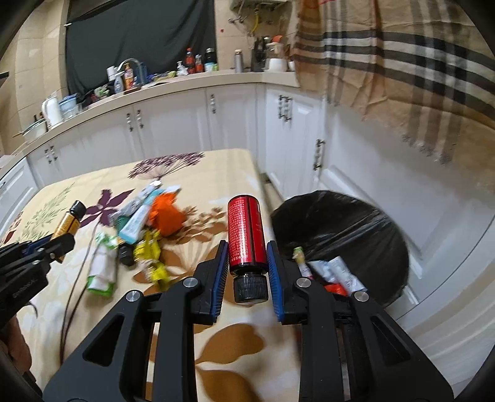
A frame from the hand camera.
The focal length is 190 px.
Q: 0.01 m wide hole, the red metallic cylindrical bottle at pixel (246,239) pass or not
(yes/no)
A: No
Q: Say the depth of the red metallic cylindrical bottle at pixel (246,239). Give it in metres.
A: 0.111 m
